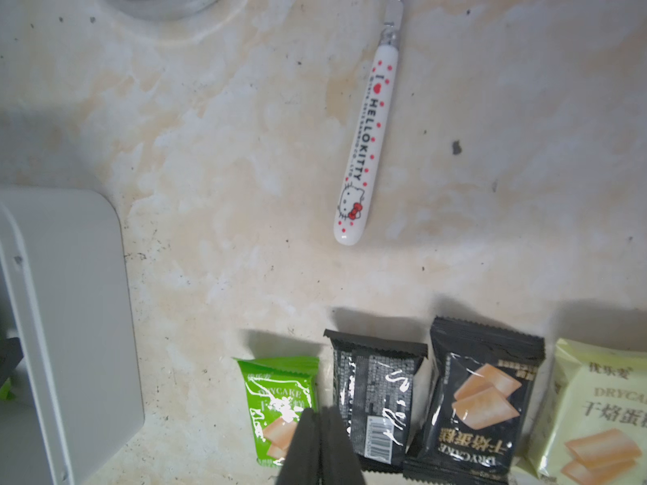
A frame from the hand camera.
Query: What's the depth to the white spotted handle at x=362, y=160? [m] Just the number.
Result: 0.127
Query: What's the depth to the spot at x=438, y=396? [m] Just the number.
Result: 0.135
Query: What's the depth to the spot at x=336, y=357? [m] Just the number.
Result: 0.147
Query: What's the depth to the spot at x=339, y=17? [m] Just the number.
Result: 0.128
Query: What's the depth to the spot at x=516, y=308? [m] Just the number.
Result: 0.133
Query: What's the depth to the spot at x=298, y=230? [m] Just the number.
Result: 0.152
